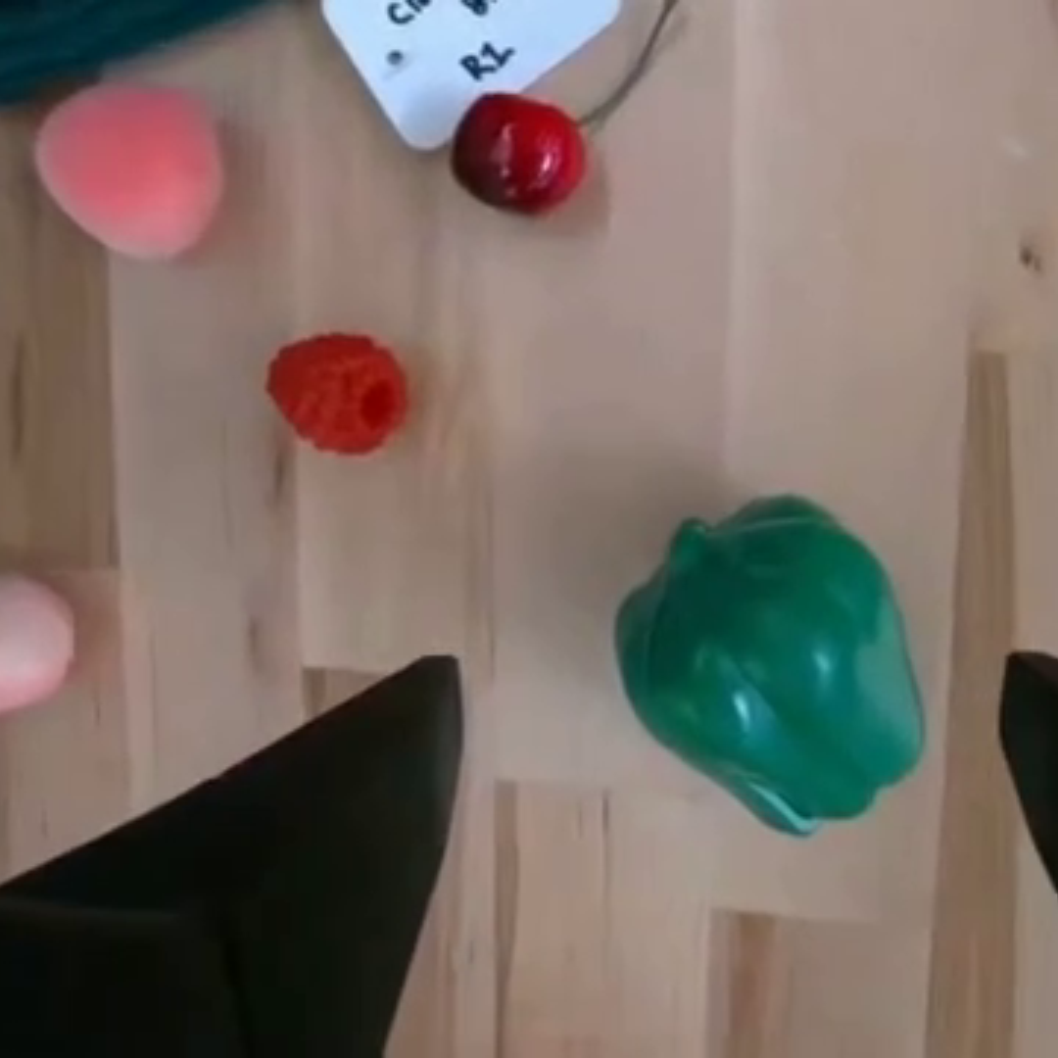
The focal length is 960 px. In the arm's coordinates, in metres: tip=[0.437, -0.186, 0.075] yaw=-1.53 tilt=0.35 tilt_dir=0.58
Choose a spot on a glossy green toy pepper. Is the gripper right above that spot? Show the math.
Glossy green toy pepper: at (768, 674)
Spot straight below the gripper: (766, 642)
Gap right in the image ≈ 0.000 m
Gap up in the image ≈ -0.005 m
Image right, in the arm's axes = (cos(yaw), sin(yaw)) = (cos(-1.53), sin(-1.53)) = (0.041, -0.999)
Image up, in the arm's axes = (-sin(yaw), cos(yaw)) = (0.999, 0.041)
Move = gap right × image right + gap up × image up = 0.000 × (0.041, -0.999) + (-0.005) × (0.999, 0.041) = (-0.005, 0.000) m
New position = tip + move = (0.437, -0.186) + (-0.005, 0.000) = (0.432, -0.186) m
Distance to move = √((-0.005)² + 0.000²) = 0.005 m
Lined up (within 0.02 m)? 0.005 < 0.02, so yes
